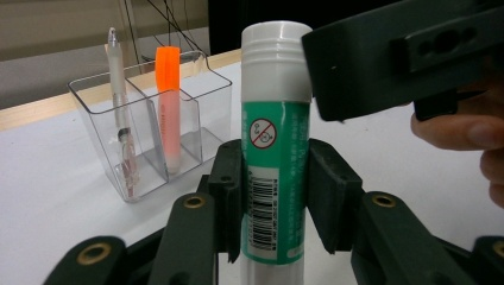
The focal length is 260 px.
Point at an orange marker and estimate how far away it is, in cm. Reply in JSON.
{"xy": [169, 107], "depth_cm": 21.4}
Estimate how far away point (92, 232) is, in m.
0.216
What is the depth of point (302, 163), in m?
0.084
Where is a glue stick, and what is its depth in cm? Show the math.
Position in the image: (275, 149)
Endpoints: (243, 153), (307, 153)
Apparent span = 307 - 243 = 64 px
True span: about 2.1 cm
Distance = focal length * true span / apparent span = 260 * 2.1 / 64 = 8.5 cm
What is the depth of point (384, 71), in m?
0.063
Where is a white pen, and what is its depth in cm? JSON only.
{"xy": [121, 107], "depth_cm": 18.6}
